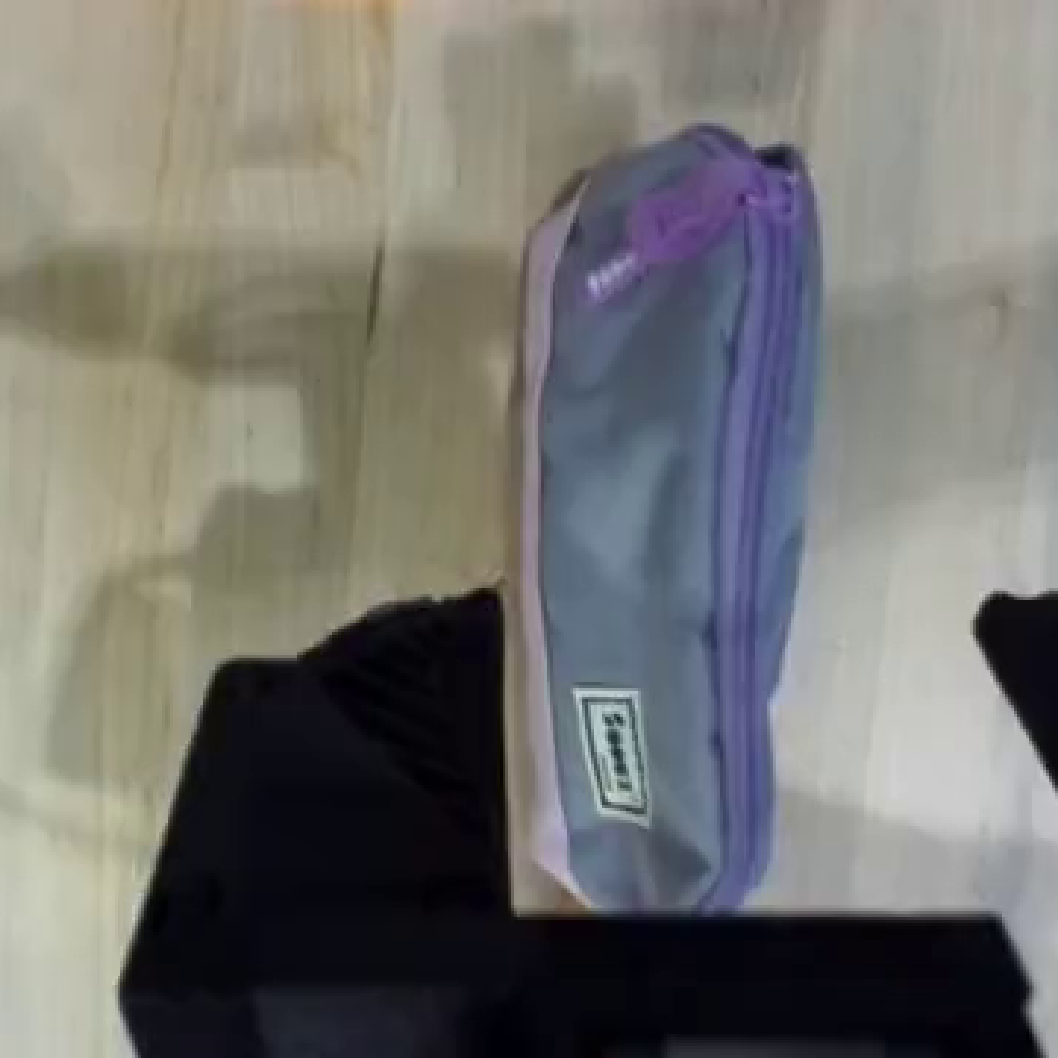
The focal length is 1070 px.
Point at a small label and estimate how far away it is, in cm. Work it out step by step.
Location: (609, 703)
Endpoints: (606, 688), (620, 817)
Size in pixels = √((620 - 606)² + (817 - 688)²) = 130 px
Physical size ≈ 3.6 cm
Distance from the camera = focal length · physical size / size in pixels = 1070 · 3.6 / 130 = 29.6 cm
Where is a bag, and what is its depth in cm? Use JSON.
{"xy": [674, 260], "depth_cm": 25.8}
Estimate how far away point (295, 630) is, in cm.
33.5
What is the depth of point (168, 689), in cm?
33.1
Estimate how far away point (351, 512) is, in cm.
33.5
